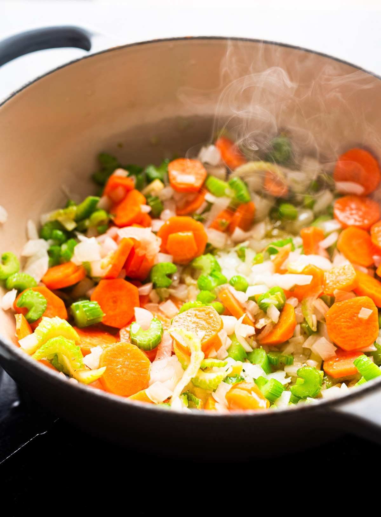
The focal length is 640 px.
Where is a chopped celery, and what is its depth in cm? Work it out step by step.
Position in the image: (146, 335)
Endpoints: (130, 339), (162, 330)
Size in the image = sqrt((162 - 130)**2 + (339 - 330)**2) = 33 px
Physical size ~ 1.7 cm
Depth = focal length * physical size / size in the image = 640 * 1.7 / 33 = 33.0 cm
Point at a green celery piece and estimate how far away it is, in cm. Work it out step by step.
Position in the image: (307, 383)
Endpoints: (299, 398), (315, 368)
Size in the image = sqrt((315 - 299)**2 + (398 - 368)**2) = 34 px
Physical size ~ 1.7 cm
Depth = focal length * physical size / size in the image = 640 * 1.7 / 34 = 32.0 cm
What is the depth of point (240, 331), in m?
0.34
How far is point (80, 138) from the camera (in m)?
0.41
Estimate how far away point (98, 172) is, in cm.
42.2
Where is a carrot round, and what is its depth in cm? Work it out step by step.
Position in the image: (352, 323)
Endpoints: (332, 341), (374, 304)
Size in the image = sqrt((374 - 332)**2 + (341 - 304)**2) = 56 px
Physical size ~ 2.9 cm
Depth = focal length * physical size / size in the image = 640 * 2.9 / 56 = 33.1 cm
